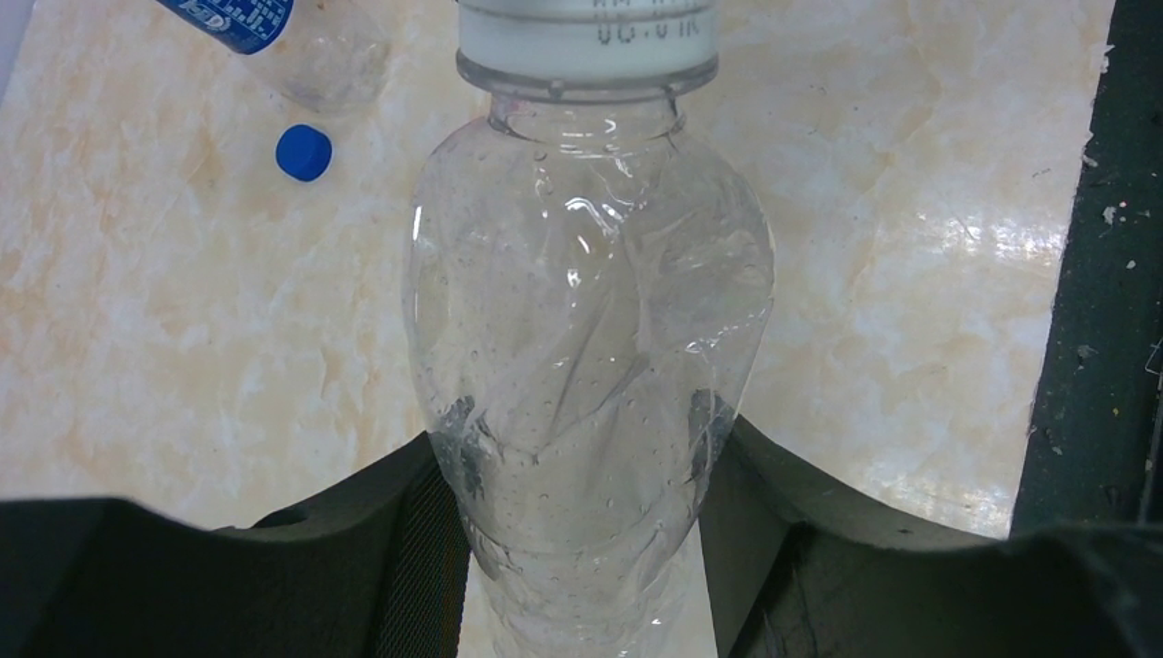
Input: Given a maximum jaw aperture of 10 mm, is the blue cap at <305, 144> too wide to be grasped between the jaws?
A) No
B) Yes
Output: B) Yes
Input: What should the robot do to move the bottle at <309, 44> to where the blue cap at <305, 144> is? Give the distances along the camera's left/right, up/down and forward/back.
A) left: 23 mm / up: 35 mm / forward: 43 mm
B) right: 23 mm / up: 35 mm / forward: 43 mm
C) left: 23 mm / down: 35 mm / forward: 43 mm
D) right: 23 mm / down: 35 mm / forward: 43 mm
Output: C) left: 23 mm / down: 35 mm / forward: 43 mm
